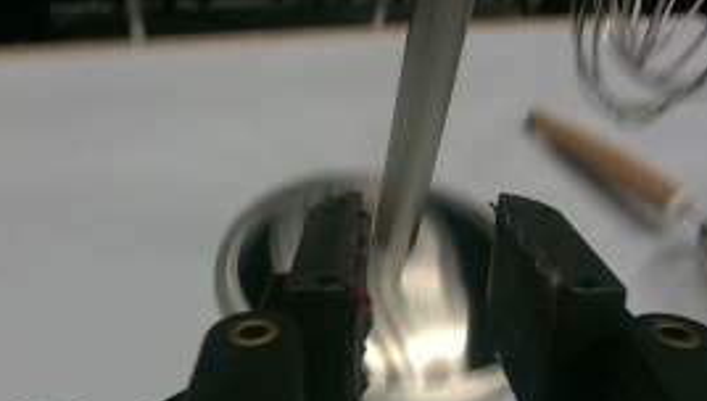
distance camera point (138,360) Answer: 8.1 in
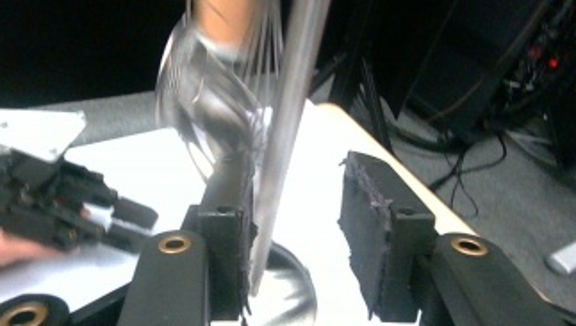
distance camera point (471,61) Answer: 55.7 in
